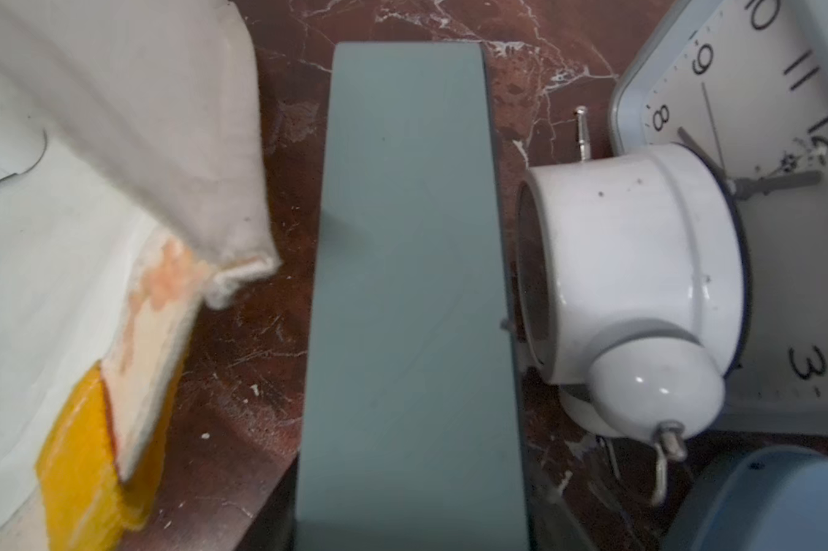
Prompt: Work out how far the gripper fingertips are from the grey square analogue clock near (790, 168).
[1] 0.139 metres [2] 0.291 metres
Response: 1

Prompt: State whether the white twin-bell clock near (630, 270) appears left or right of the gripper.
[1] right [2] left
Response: 1

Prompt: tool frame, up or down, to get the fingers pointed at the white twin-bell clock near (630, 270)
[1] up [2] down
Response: 1

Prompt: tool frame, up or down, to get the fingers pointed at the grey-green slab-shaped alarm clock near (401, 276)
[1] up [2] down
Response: 1

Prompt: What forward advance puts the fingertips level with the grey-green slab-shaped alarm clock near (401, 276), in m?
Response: 0.011 metres

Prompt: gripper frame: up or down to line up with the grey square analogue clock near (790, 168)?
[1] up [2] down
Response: 1

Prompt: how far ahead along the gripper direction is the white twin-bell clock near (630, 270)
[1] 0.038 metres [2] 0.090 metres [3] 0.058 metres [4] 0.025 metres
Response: 1

